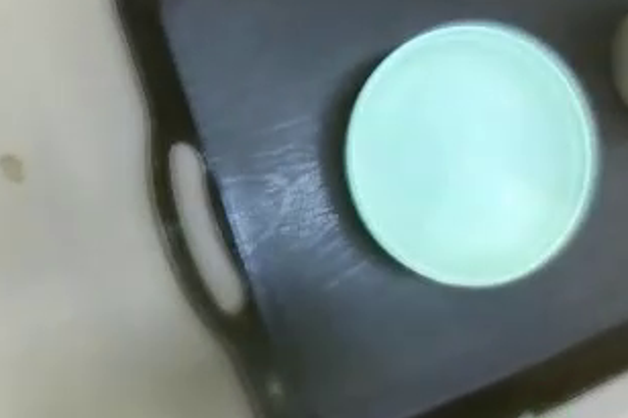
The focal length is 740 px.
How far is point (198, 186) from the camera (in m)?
0.352
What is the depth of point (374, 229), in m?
0.357
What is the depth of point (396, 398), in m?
0.369
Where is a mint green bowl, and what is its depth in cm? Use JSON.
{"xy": [469, 133], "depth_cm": 37.0}
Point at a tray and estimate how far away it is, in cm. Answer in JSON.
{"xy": [262, 5], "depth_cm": 36.3}
